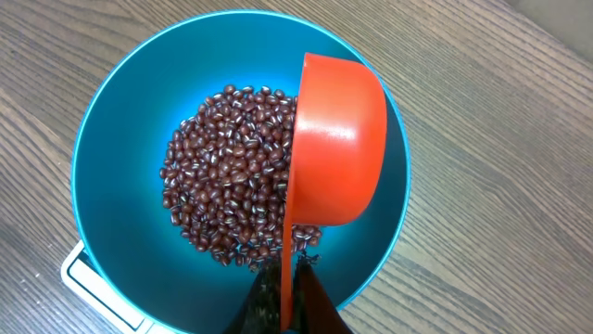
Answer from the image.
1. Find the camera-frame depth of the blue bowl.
It's 171 millimetres away.
